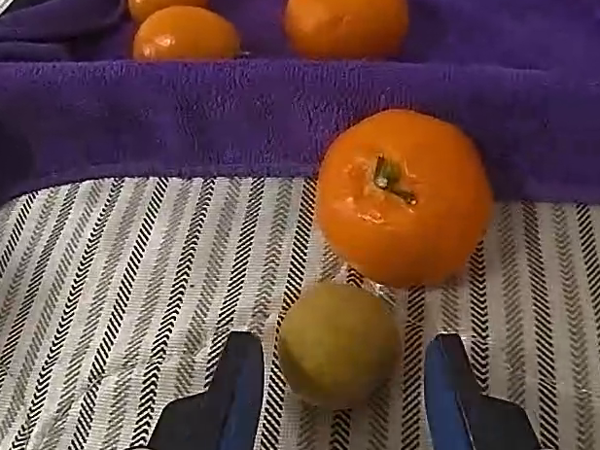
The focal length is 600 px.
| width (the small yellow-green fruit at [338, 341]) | 27 millimeters |
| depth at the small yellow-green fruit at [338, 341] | 121 millimeters |
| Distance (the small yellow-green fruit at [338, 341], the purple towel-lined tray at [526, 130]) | 72 millimeters |
